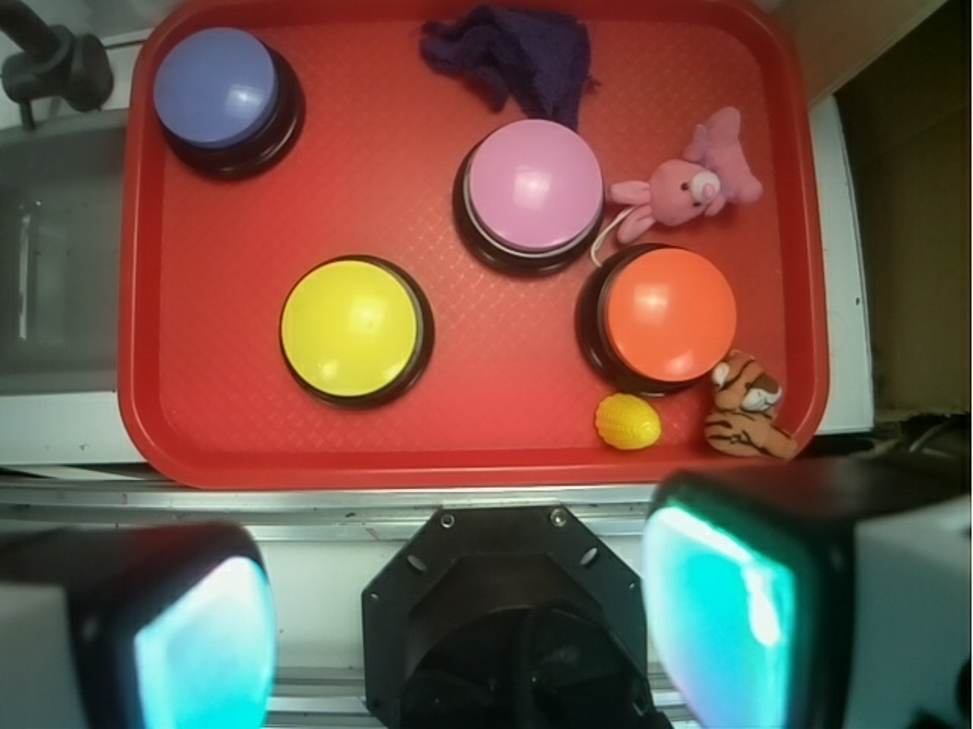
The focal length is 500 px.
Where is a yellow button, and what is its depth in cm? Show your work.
Pixel: (350, 325)
Edges: (350, 260), (350, 397)
Size in pixels = 397 - 260 = 137 px
Physical size ≈ 7.0 cm
Distance from the camera = focal length · physical size / size in pixels = 500 · 7.0 / 137 = 25.5 cm
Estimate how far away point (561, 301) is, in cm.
28.8
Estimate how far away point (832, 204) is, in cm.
30.3
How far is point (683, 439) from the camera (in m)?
0.29
